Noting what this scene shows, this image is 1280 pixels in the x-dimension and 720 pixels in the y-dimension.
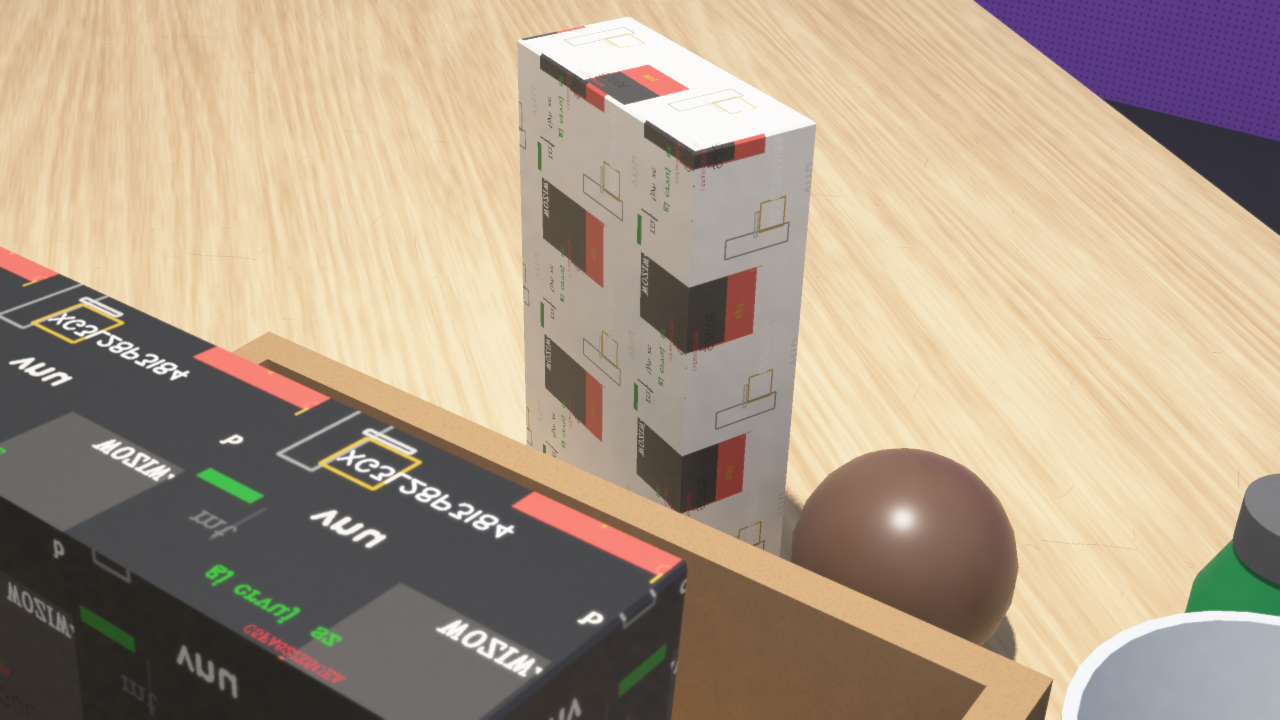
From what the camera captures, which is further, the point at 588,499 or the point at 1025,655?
the point at 1025,655

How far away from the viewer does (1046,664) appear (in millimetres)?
480

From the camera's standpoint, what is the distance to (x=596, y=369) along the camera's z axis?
0.484 meters

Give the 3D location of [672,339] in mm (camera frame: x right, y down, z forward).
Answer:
(9, -6, 439)

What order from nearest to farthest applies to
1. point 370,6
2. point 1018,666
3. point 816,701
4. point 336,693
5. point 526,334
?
point 336,693
point 1018,666
point 816,701
point 526,334
point 370,6

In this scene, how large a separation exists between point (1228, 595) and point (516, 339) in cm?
32.1

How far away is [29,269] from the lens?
318 mm

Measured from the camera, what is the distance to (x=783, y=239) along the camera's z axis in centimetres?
43.5

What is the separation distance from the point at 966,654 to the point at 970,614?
0.068 m

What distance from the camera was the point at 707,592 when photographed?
0.408 m

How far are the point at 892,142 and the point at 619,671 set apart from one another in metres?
0.604

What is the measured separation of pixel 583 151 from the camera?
452mm

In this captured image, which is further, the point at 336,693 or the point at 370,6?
the point at 370,6

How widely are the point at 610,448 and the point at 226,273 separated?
258 mm

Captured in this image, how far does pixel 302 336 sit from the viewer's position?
2.078 ft

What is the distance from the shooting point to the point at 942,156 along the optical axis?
790 millimetres

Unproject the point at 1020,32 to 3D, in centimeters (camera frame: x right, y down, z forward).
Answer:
(75.2, -64.8, 311.8)
